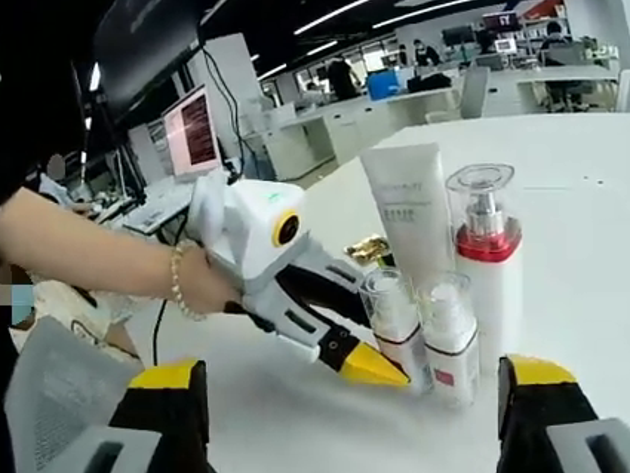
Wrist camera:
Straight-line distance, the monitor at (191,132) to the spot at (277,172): 126 inches.
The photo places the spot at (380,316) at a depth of 7 inches.
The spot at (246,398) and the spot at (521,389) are 11 inches apart.
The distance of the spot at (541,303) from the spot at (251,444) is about 12 inches.
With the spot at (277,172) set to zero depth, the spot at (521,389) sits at -153 inches.
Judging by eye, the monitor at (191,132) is 32 inches from the camera.
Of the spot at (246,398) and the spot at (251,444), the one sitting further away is the spot at (246,398).
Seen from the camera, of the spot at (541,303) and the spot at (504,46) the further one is the spot at (504,46).
